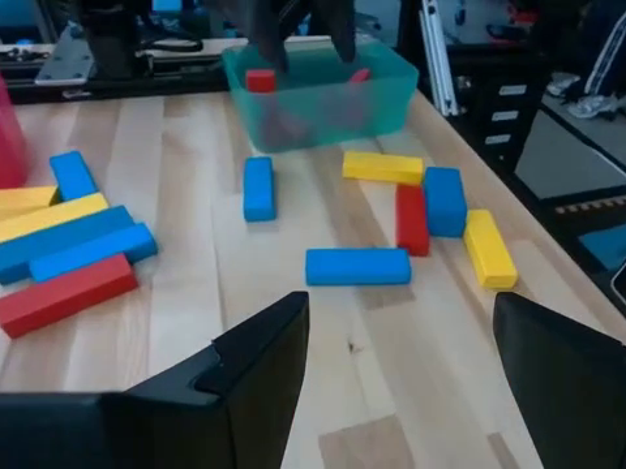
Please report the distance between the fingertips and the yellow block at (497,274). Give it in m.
0.213 meters

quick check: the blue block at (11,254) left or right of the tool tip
Left

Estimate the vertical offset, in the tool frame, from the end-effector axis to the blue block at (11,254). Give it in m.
Down: 0.053 meters

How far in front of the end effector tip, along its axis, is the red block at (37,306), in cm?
13.0 centimeters

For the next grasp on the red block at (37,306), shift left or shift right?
Left

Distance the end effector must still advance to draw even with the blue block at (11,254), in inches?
6.6 inches

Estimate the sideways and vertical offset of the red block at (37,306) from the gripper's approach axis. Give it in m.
Left: 0.214 meters; down: 0.072 meters

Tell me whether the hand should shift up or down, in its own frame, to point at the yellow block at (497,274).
Down

